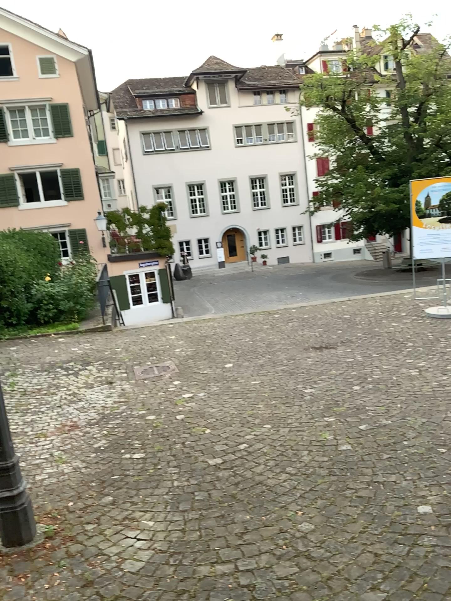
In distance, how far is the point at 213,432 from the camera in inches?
170

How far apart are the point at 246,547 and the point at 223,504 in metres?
0.47

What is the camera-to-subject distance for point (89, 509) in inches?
126

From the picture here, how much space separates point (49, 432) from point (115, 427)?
2.13 ft

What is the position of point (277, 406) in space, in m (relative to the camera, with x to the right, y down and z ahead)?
(0.49, 1.03, 4.80)

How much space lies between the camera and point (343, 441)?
3.82 meters

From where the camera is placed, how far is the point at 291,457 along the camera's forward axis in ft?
12.0

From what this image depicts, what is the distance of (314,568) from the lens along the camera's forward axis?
7.93 feet

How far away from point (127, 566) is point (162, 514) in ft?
1.62

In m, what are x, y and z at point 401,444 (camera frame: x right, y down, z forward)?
(1.27, 1.05, 3.64)

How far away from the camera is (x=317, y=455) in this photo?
3.64m

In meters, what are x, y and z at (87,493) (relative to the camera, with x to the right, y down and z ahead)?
(-0.95, 1.33, 3.43)

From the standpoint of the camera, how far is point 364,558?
2436 millimetres

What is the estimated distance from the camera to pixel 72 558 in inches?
105

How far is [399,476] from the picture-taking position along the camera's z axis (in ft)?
10.4
